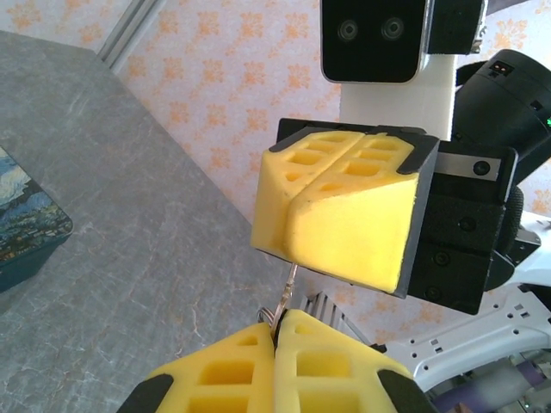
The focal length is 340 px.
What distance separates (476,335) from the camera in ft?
1.297

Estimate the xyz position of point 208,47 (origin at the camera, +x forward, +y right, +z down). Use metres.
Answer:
(0.718, -0.133, -0.340)

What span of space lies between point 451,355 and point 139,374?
354 mm

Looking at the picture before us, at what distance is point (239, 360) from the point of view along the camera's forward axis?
7.0 centimetres

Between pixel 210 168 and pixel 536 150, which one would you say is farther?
pixel 210 168

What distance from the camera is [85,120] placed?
560 millimetres

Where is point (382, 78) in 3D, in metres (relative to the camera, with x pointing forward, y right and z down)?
(0.141, 0.047, -0.054)

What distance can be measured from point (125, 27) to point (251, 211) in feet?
1.604

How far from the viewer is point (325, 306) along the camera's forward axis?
75.9cm

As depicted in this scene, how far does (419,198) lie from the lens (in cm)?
10.0

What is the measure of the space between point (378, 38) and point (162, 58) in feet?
2.395

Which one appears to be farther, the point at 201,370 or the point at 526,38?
the point at 526,38

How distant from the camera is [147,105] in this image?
2.606 ft

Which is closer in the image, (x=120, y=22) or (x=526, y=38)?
(x=526, y=38)

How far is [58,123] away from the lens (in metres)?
0.508

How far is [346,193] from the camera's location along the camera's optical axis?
8.4 cm

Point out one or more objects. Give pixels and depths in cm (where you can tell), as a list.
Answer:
- small silver key [289,287]
- blue-and-yellow swirl-painted box [23,222]: 28.2 cm

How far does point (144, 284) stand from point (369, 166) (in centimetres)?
39.8
